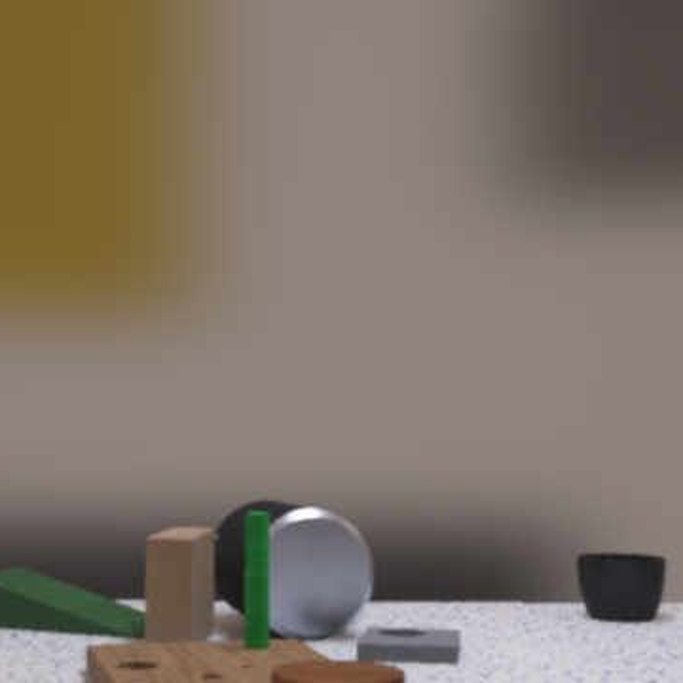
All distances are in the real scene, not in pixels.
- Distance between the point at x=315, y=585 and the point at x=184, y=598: 3.3 in
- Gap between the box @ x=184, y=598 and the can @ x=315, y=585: 0.4 in
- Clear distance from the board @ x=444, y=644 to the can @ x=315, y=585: 0.5 in
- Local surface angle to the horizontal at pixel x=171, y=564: 90 deg
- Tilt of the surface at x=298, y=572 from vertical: 0 deg
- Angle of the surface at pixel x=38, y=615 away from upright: 0 deg
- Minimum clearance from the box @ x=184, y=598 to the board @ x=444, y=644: 3.4 in
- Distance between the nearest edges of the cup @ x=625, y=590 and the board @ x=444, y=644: 5.7 in
